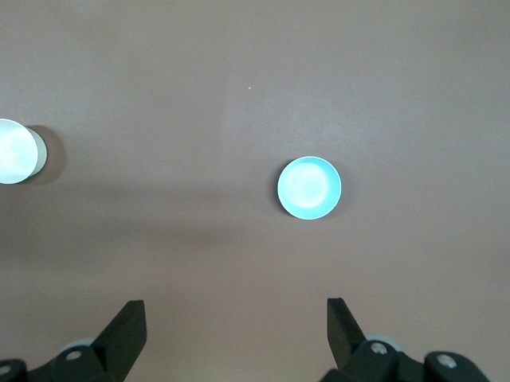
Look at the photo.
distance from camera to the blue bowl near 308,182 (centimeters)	61
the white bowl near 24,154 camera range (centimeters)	58
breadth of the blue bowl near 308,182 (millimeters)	120
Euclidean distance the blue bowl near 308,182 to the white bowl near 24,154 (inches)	22
